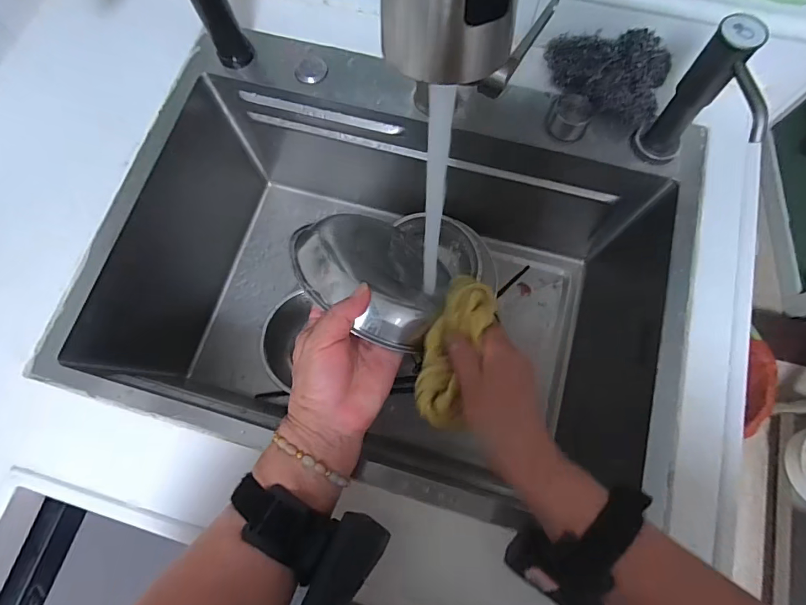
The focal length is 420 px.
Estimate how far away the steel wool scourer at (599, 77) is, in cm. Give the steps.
Edges: (543, 58), (671, 58)
Physical size ≈ 13.5 cm
Size in the image = 671 − 543 = 128 px
Depth = focal length × physical size ÷ size in the image = 420 × 13.5 ÷ 128 = 44.3 cm
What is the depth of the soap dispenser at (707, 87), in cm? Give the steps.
Edges: (761, 19), (650, 162)
Physical size ≈ 16.6 cm
Size in the image = √((761 − 650)² + (162 − 19)²) = 181 px
Depth = focal length × physical size ÷ size in the image = 420 × 16.6 ÷ 181 = 38.5 cm
